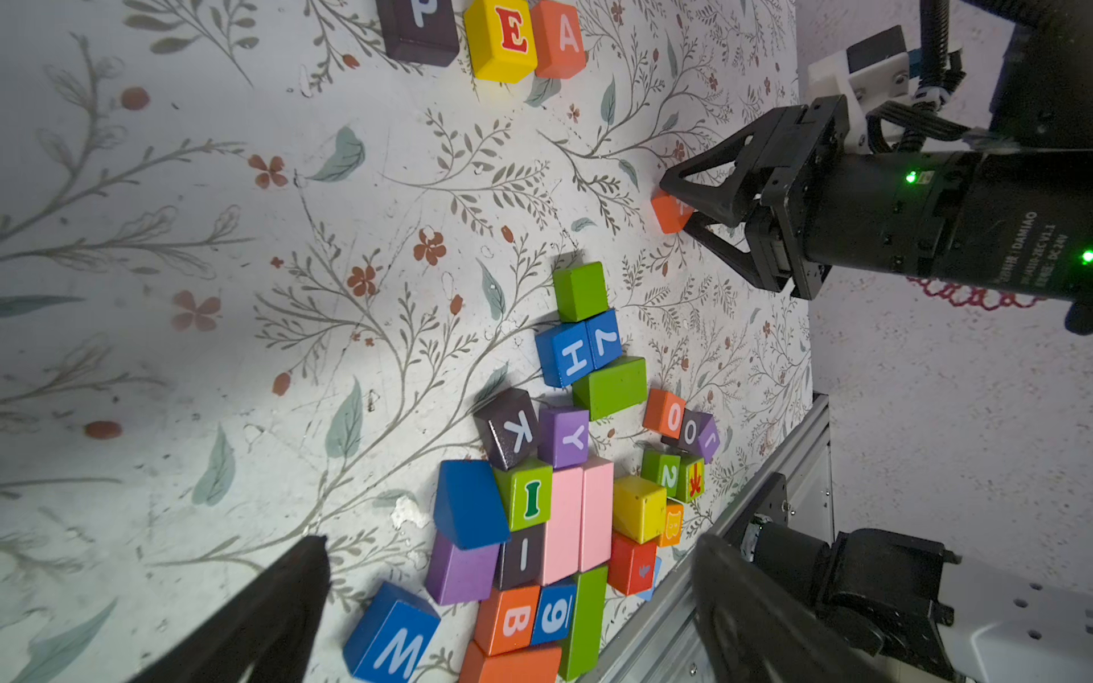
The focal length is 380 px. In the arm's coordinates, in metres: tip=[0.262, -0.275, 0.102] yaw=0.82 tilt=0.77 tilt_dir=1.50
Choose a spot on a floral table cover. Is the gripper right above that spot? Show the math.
Floral table cover: at (294, 217)
Going straight down, the gripper lands at: (392, 450)
Offset right in the image ≈ -0.038 m
Offset up in the image ≈ 0.095 m
Image right, in the arm's axes = (cos(yaw), sin(yaw)) = (cos(0.82), sin(0.82)) = (0.682, 0.731)
Image up, in the arm's axes = (-sin(yaw), cos(yaw)) = (-0.731, 0.682)
Move = offset right × image right + offset up × image up = -0.038 × (0.682, 0.731) + 0.095 × (-0.731, 0.682) = (-0.095, 0.037) m
New position = tip + move = (0.262, -0.275) + (-0.095, 0.037) = (0.167, -0.238) m
Length of the move = √((-0.095)² + 0.037²) = 0.102 m
Lined up (within 0.02 m)? 0.102 ≥ 0.02, so no
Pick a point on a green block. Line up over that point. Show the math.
Green block: at (609, 390)
Going straight down, the gripper lands at: (392, 450)
Offset right in the image ≈ 0.137 m
Offset up in the image ≈ 0.016 m
Image right, in the arm's axes = (cos(yaw), sin(yaw)) = (cos(0.82), sin(0.82)) = (0.682, 0.731)
Image up, in the arm's axes = (-sin(yaw), cos(yaw)) = (-0.731, 0.682)
Move = offset right × image right + offset up × image up = 0.137 × (0.682, 0.731) + 0.016 × (-0.731, 0.682) = (0.082, 0.111) m
New position = tip + move = (0.262, -0.275) + (0.082, 0.111) = (0.344, -0.164) m
Length of the move = √(0.082² + 0.111²) = 0.138 m
Lined up before the move (within 0.02 m)? 0.138 ≥ 0.02, so no
